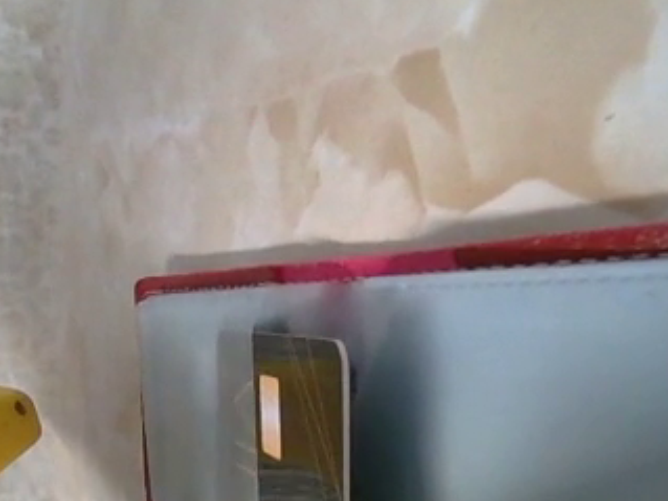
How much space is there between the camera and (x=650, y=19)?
0.265 ft

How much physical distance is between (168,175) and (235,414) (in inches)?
2.67

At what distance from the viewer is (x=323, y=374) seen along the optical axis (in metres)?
0.109

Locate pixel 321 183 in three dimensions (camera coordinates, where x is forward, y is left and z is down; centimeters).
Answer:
(12.9, 0.2, -1.0)

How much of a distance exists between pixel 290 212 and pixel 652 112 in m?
0.069

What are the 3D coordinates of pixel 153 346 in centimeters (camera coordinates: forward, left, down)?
(16.9, 3.7, 2.0)

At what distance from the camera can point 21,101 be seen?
11.75 inches

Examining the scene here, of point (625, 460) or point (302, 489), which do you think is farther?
point (302, 489)

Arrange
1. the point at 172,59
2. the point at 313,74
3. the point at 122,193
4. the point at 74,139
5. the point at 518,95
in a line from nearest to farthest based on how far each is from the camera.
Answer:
the point at 518,95 < the point at 313,74 < the point at 172,59 < the point at 122,193 < the point at 74,139

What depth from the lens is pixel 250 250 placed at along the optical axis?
0.488ft

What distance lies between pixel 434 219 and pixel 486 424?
29 millimetres

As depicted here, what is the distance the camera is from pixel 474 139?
0.101 m

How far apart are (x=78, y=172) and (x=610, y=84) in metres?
0.185

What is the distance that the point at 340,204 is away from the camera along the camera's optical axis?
0.409ft

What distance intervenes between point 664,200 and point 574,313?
0.013 meters

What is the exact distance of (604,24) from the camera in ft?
0.280

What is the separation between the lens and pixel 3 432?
0.748ft

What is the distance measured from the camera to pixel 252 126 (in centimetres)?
14.9

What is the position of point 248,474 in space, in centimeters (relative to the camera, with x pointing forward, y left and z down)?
(12.8, 1.4, 3.5)

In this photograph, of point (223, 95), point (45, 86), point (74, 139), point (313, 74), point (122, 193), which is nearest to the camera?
point (313, 74)

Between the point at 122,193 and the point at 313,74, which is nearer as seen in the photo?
the point at 313,74

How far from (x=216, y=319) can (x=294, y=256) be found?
0.019 meters

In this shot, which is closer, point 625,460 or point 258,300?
point 625,460
